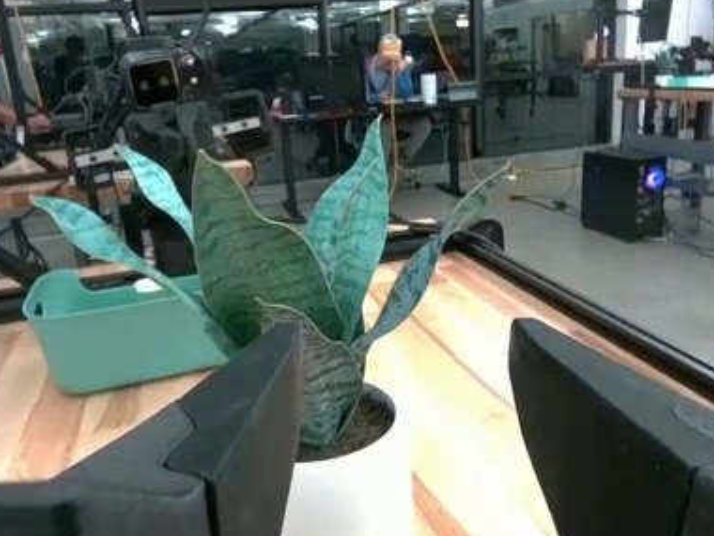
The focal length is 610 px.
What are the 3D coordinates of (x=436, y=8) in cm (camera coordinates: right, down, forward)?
(66.1, -215.0, 502.1)

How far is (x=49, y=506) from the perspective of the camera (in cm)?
3.6

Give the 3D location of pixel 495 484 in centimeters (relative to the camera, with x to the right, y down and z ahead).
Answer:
(8.4, 13.1, 37.9)

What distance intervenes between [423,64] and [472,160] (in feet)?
3.067

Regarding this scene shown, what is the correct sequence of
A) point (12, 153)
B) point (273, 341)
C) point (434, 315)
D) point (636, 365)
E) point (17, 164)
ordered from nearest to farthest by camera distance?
point (273, 341)
point (636, 365)
point (434, 315)
point (17, 164)
point (12, 153)

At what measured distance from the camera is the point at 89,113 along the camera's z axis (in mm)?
1490

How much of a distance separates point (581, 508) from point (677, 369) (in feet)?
1.496

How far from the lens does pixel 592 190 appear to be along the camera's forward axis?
140.50 inches

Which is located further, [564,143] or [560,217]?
[564,143]

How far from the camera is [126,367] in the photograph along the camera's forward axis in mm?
518

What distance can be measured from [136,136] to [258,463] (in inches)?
19.96

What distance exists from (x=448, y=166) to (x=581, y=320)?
14.446 feet

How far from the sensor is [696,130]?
366.2cm

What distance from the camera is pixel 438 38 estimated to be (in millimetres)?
4880

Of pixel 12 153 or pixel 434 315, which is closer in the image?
pixel 434 315

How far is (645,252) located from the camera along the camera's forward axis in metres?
3.224

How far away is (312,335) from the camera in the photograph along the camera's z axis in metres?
0.256

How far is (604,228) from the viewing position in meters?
3.542

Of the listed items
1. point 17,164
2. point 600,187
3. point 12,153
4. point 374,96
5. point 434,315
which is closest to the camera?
point 434,315

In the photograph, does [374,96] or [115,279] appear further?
[374,96]

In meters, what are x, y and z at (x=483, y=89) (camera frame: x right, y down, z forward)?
(1.093, -1.543, 5.259)

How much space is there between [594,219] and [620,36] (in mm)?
2273

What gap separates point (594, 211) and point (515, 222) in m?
0.531
